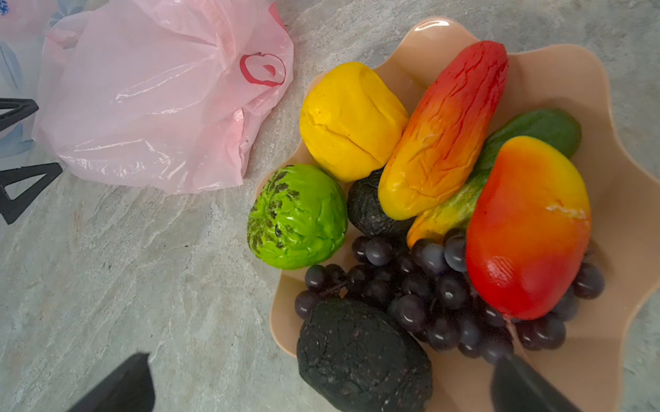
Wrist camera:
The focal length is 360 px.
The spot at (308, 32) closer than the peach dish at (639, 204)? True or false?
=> false
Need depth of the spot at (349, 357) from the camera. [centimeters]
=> Somewhere near 20.9 cm.
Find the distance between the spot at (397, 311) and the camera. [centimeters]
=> Somewhere near 22.0 cm.
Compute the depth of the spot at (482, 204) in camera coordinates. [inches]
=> Somewhere near 7.2 in.
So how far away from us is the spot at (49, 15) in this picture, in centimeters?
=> About 63.9 cm.
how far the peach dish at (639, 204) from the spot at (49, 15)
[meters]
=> Around 0.879 m.
